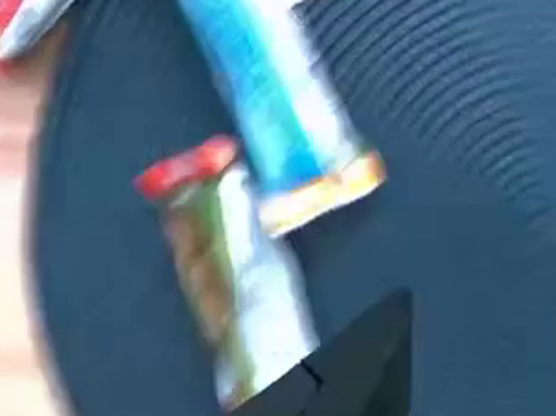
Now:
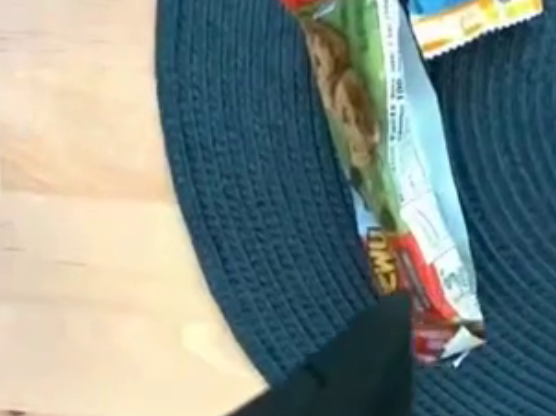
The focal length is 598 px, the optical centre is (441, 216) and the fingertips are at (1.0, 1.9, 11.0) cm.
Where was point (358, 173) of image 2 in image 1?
[215, 340]
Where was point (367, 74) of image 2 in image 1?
[224, 254]
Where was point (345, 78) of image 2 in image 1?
[203, 258]
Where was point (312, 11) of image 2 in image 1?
[169, 201]
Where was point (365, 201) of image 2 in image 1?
[224, 362]
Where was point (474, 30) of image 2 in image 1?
[315, 210]
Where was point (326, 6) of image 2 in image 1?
[183, 195]
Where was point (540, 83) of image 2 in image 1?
[382, 248]
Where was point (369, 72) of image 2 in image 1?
[225, 252]
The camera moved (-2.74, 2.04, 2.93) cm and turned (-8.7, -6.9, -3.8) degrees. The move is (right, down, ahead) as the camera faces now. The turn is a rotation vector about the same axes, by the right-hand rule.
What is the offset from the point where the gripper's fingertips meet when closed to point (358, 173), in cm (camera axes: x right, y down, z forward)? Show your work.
In image 1: (215, 340)
Lens distortion: small
Corrected for the turn = (215, 340) rotated by (8.7, 6.9, 3.8) degrees = (293, 233)
Disparity in x = 293 - 358 = -65 px
Pixels from centre = 293 - 441 = -148 px
Depth = (focal length * move right - pixels from centre * move ahead) / disparity = (598 * (-2.74) - (-148) * 2.93) / (-65) = (-1638.52 - (-433.64)) / (-65) = -1204.88 / (-65) = 18.5 cm
Right of the camera = (x - centre x) * depth / focal length = (358 - 441) * 18.5 / 598 = -2.6 cm
Down from the camera = (y - centre y) * depth / focal length = (173 - 216) * 18.5 / 598 = -1.3 cm
Offset = (right, down, depth) - fingertips = (-2.6, -1.3, 18.5) - (1.0, 1.9, 11.0) = (-3.6, -3.2, 7.5) cm
If I closed now, would that point be between the fingertips? no
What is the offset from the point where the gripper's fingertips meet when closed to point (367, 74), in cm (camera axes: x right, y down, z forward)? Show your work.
In image 1: (224, 254)
Lens distortion: small
Corrected for the turn = (224, 254) rotated by (8.7, 6.9, 3.8) degrees = (303, 152)
Disparity in y = 152 - 74 = 78 px
Pixels from centre = 152 - 216 = -64 px
Depth = (focal length * move down - pixels from centre * move ahead) / disparity = (598 * 2.04 - (-64) * 2.93) / 78 = (1219.92 - (-187.52)) / 78 = 1407.44 / 78 = 18.0 cm
Right of the camera = (x - centre x) * depth / focal length = (367 - 441) * 18.0 / 598 = -2.2 cm
Down from the camera = (y - centre y) * depth / focal length = (74 - 216) * 18.0 / 598 = -4.3 cm
Offset = (right, down, depth) - fingertips = (-2.2, -4.3, 18.0) - (1.0, 1.9, 11.0) = (-3.2, -6.2, 7.0) cm
If I closed now, would that point be between the fingertips? no
